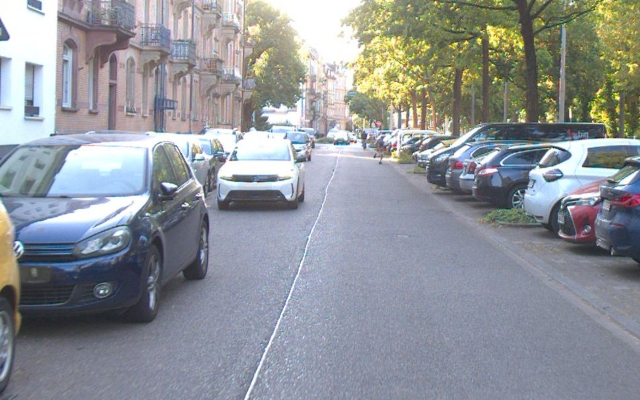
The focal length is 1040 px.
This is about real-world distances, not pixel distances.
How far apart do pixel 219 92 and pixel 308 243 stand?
5992 centimetres

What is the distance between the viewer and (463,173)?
26509 mm

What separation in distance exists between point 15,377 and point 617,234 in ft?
24.4

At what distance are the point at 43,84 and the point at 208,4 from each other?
37252mm

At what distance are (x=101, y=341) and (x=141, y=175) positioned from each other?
7.94 feet

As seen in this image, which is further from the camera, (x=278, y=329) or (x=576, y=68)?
(x=576, y=68)

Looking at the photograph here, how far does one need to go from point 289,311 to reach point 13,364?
320 cm

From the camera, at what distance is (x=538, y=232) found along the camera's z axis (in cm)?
1788

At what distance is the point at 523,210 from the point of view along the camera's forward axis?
64.5ft

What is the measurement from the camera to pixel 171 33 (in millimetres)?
54837

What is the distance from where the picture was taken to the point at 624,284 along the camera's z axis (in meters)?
11.3

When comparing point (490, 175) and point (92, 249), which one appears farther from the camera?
point (490, 175)

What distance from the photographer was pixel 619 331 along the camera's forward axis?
8764 mm

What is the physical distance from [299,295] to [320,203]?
1459 cm

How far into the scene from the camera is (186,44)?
2163 inches

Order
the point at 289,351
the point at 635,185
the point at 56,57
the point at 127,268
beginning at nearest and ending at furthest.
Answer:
the point at 289,351 → the point at 127,268 → the point at 635,185 → the point at 56,57

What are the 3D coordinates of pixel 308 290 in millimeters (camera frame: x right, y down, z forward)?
(-110, 875, 10702)

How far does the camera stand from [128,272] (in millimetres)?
8241

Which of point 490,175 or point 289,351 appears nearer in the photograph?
point 289,351

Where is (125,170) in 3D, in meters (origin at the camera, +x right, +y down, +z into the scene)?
(-1.84, -0.27, 10.27)

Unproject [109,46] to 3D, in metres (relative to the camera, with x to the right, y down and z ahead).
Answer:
(-7.41, -5.16, 37.62)

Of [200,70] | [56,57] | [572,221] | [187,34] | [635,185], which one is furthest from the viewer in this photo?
[200,70]

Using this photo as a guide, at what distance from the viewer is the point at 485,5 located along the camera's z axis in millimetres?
36840
